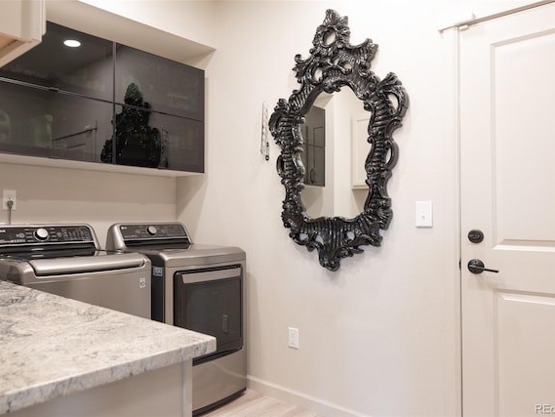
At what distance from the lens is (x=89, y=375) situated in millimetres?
669

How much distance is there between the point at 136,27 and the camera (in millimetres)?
2668

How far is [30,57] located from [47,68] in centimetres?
9

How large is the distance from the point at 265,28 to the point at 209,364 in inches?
81.8

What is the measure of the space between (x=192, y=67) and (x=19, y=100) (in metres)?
1.14

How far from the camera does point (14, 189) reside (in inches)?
98.5

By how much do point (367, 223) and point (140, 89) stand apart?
1601mm

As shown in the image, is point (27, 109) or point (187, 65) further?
point (187, 65)

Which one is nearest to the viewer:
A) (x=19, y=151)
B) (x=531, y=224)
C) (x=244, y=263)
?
(x=531, y=224)

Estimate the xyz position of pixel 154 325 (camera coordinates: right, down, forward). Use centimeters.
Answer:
(-27, 26, 94)

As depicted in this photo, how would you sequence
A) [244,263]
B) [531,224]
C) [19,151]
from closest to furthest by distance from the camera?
[531,224], [19,151], [244,263]

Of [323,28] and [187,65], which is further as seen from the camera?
[187,65]

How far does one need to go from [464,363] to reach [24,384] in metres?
1.85

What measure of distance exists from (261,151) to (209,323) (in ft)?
3.59

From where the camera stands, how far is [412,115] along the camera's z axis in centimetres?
208

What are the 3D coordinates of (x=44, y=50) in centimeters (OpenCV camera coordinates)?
(-121, -82, 225)

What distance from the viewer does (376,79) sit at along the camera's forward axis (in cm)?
217

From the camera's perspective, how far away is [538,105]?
177 centimetres

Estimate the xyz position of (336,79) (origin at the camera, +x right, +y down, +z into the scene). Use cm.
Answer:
(32, -70, 233)

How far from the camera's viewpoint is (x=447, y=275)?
6.45 ft

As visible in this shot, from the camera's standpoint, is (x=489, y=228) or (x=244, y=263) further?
(x=244, y=263)

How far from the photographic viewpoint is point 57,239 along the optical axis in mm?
2417

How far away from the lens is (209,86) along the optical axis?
10.1 ft
